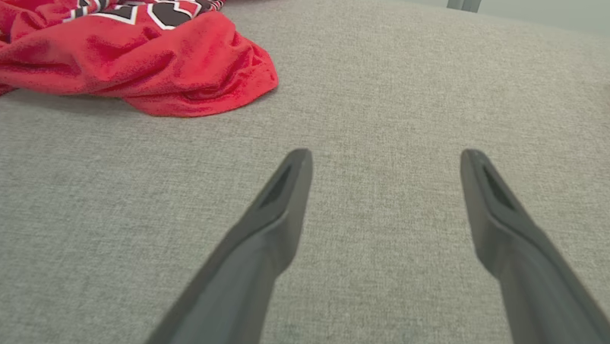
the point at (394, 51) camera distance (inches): 11.7
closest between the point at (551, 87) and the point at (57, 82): point at (57, 82)
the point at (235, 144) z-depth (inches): 8.7
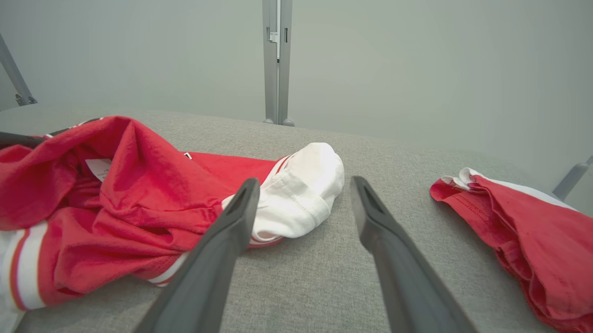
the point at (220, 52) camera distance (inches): 26.1
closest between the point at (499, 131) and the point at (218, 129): point at (218, 129)
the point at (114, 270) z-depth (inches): 5.5
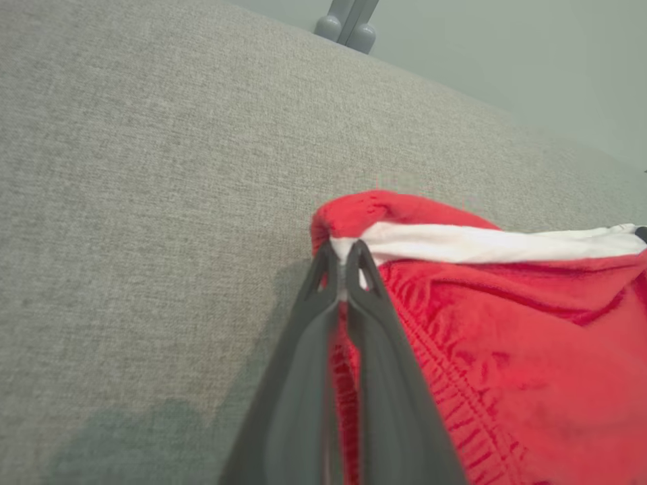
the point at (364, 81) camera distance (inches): 9.2
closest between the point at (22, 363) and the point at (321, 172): point at (22, 363)
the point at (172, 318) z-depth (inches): 4.6
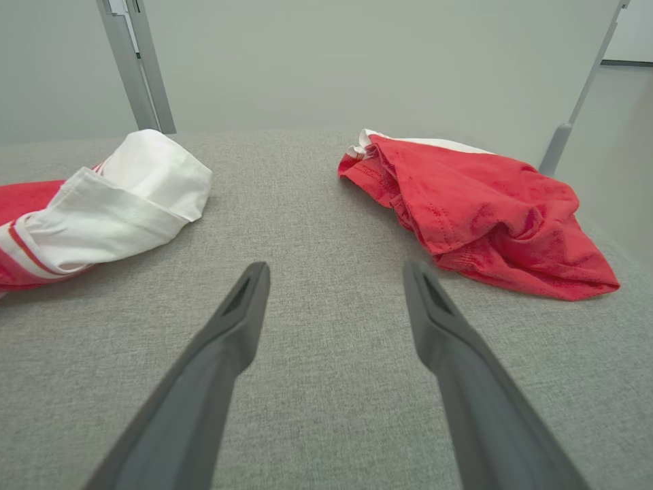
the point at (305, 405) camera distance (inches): 6.4
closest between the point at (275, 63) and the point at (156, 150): point at (156, 150)
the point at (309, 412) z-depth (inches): 6.3
